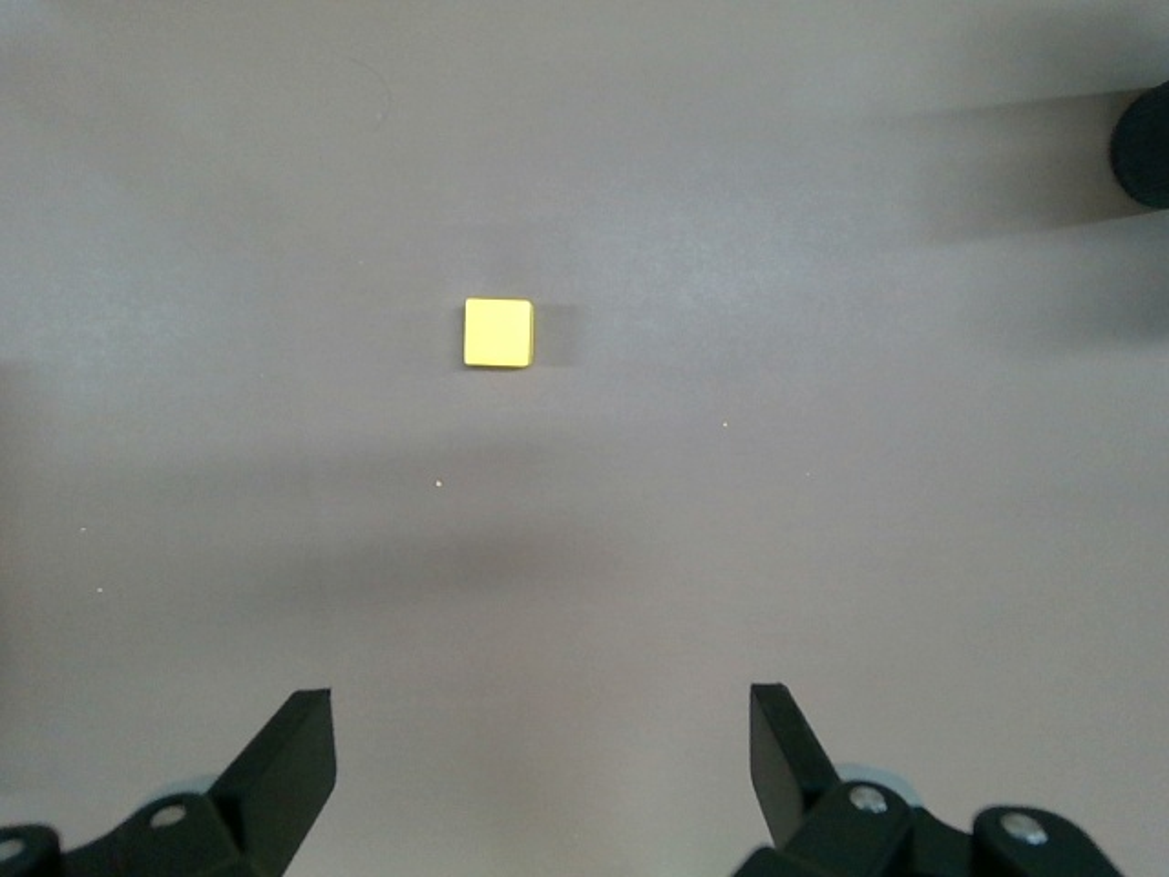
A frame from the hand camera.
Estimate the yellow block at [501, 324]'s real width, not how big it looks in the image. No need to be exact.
Roughly 51 mm
